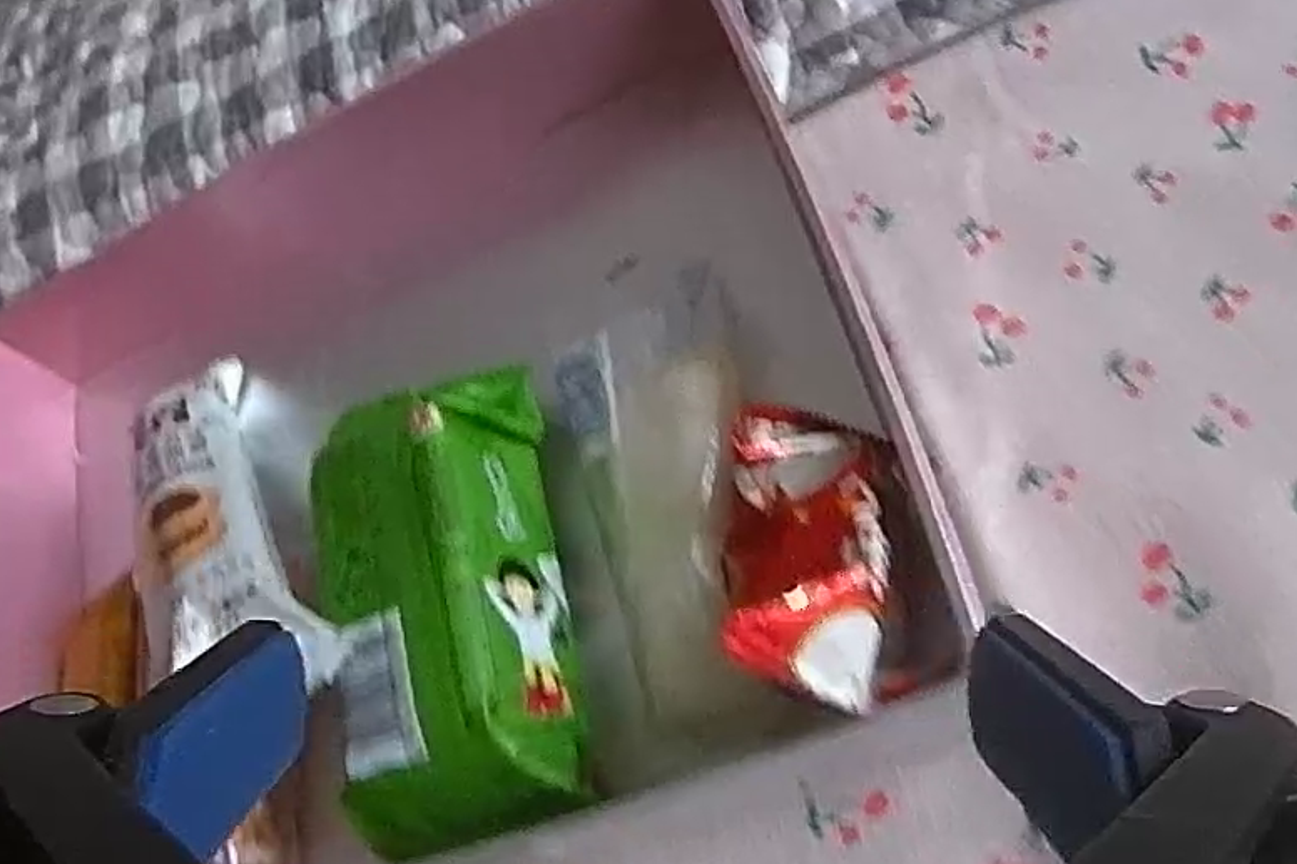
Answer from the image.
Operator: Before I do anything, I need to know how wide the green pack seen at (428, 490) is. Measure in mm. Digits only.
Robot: 48
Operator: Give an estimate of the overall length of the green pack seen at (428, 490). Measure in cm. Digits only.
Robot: 9.7
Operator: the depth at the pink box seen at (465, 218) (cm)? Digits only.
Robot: 34.7
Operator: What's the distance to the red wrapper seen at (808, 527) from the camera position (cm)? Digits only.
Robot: 23.2
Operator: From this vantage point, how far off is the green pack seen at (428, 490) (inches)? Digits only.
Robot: 10.3
